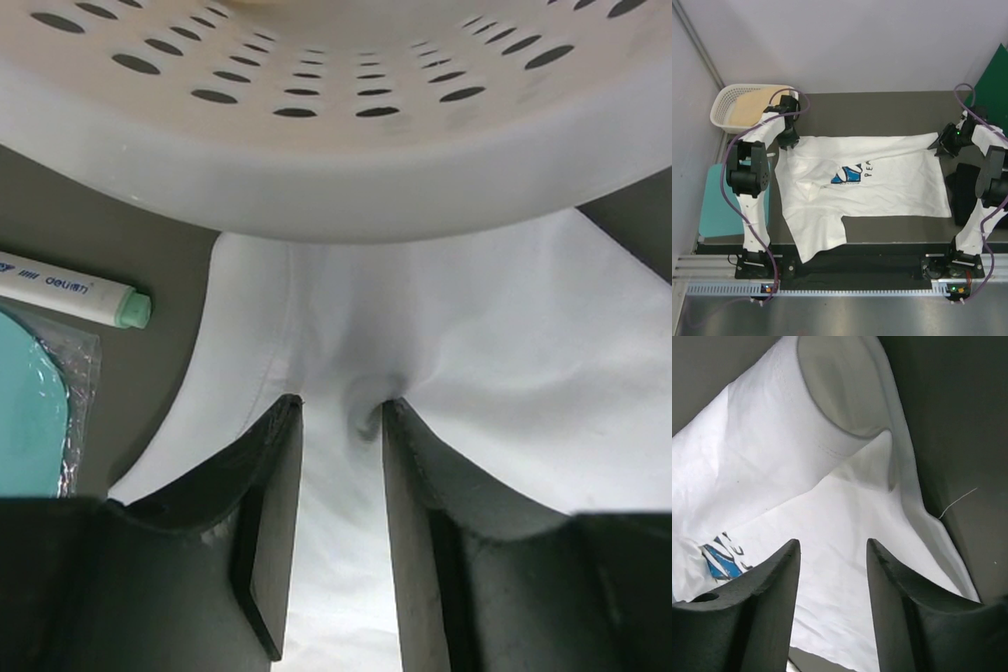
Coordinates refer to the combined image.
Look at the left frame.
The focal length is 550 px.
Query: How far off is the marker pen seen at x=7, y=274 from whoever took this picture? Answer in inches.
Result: 6.2 inches
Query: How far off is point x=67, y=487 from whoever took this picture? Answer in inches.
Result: 8.1 inches
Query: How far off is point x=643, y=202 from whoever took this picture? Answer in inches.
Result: 5.6 inches
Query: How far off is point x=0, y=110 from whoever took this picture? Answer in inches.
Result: 2.4 inches
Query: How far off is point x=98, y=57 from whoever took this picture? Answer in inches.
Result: 2.8 inches
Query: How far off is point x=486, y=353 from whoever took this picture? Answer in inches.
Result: 6.0 inches
